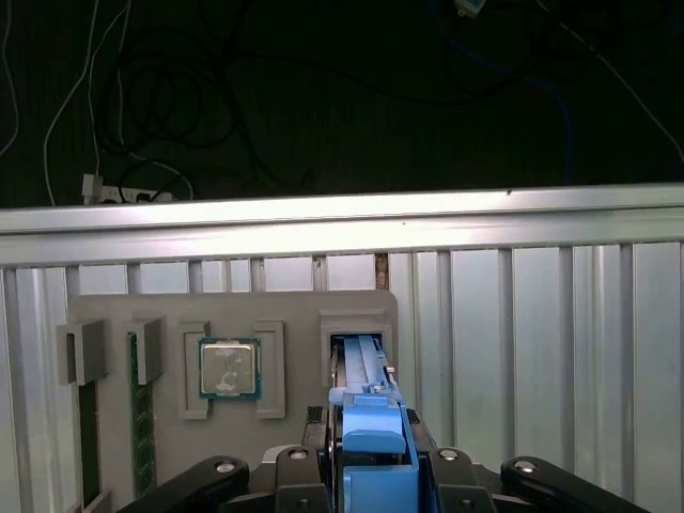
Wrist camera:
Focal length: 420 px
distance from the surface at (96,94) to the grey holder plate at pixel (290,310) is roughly 112 centimeters
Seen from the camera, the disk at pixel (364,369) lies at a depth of 17 centimeters.
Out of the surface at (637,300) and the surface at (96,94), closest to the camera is the surface at (637,300).
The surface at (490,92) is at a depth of 109 centimeters.
